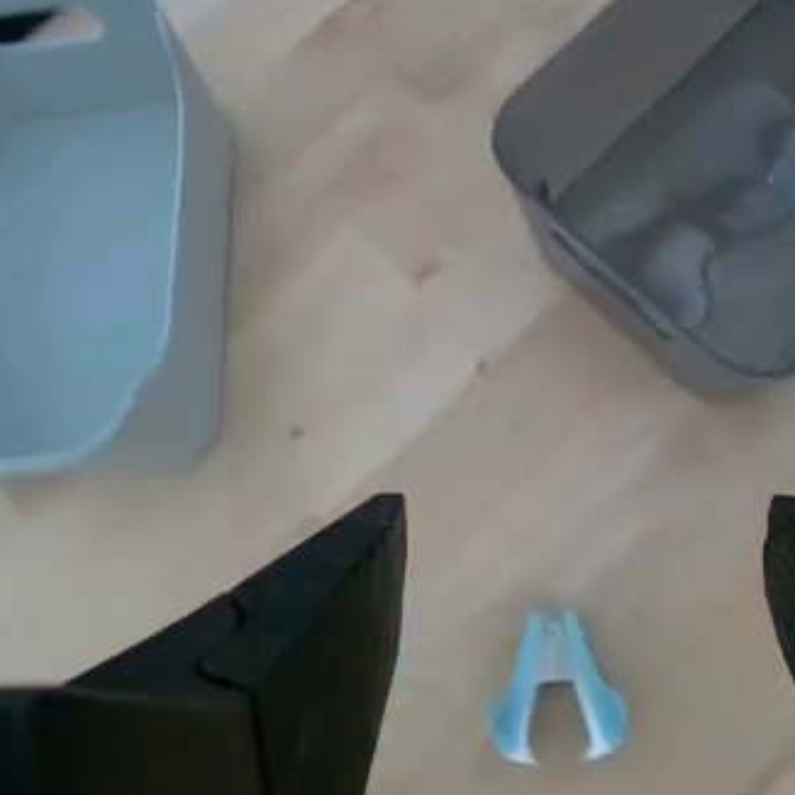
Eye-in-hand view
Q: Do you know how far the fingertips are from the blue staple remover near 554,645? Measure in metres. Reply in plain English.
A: Distance from the fingertips to the blue staple remover near 554,645: 0.209 m.
